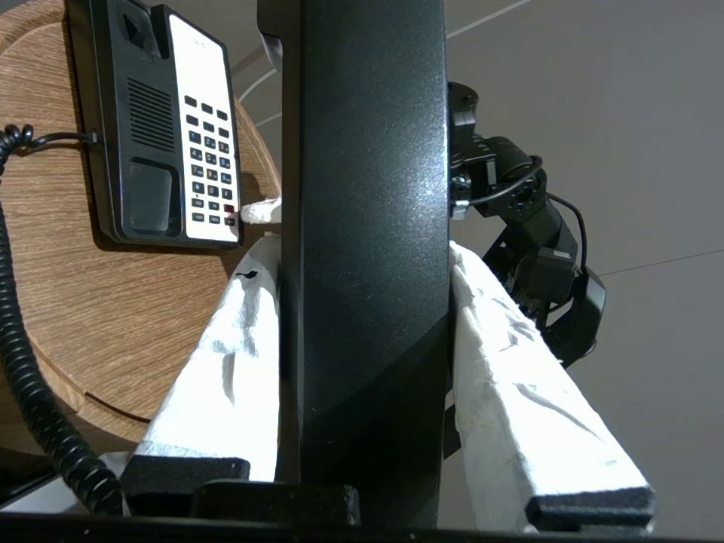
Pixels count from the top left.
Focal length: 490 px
What's the depth of the spot at (681, 134) in this frame, in centimeters? Format: JSON
=> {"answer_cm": 84.8}
At what distance from the camera does the spot at (567, 114) appear, in centimeters? Format: JSON
=> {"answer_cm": 90.4}
Between the spot at (516, 24) and the spot at (115, 98), which is further from where the shot was taken? Format: JSON
=> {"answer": "spot at (516, 24)"}
Need to know the nearer one: the spot at (116, 248) or the spot at (11, 188). Format: JSON
=> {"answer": "spot at (11, 188)"}
Quick check: how far is the spot at (18, 39) from the spot at (11, 188), in centimeters? Format: JSON
=> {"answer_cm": 12.2}
Depth of the spot at (18, 39) from the viewer, in centimeters? Format: JSON
=> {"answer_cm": 33.8}
